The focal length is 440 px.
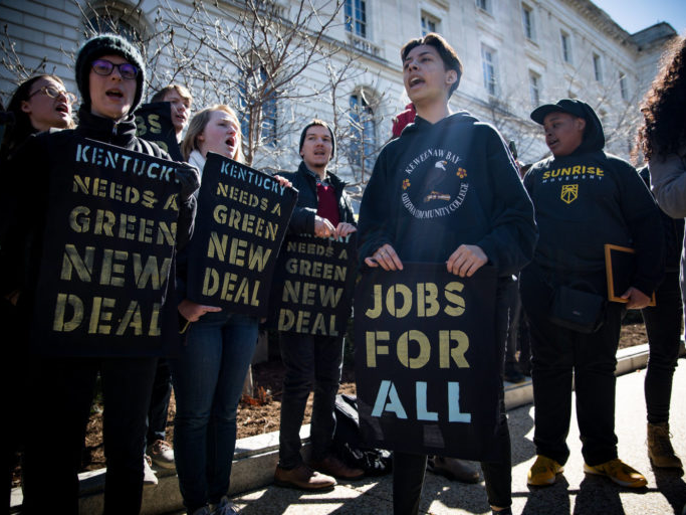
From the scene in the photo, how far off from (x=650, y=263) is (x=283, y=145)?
10711 millimetres

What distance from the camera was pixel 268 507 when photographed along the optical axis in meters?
2.59

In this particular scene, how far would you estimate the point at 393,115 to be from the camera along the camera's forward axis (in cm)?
1324

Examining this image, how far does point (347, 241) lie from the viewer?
3170 millimetres

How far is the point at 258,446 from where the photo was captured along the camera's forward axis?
2.95m

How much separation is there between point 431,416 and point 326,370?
129 cm

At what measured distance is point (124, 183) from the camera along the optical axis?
6.23 ft

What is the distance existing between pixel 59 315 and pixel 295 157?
12.4 metres

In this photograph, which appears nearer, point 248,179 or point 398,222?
point 398,222

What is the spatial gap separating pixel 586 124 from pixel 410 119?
1.54 metres

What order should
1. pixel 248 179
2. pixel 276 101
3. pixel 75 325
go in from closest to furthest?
1. pixel 75 325
2. pixel 248 179
3. pixel 276 101

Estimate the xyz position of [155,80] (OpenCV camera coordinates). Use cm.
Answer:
(-309, -290, 733)

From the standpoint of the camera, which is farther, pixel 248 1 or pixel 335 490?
pixel 248 1

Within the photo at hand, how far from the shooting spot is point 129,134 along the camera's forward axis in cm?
204

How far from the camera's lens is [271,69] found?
471 centimetres

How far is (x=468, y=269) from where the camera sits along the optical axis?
179 centimetres

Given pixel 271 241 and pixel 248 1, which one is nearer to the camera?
pixel 271 241

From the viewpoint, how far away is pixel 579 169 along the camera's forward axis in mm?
2893

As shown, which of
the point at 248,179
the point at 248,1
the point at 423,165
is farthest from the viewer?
the point at 248,1

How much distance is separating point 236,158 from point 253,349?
4.05 ft

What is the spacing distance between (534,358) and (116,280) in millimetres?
2548

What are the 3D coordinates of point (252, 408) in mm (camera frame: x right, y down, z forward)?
(-813, 1362, 3988)

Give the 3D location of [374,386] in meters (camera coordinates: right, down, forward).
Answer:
(0.13, 0.55, 1.89)
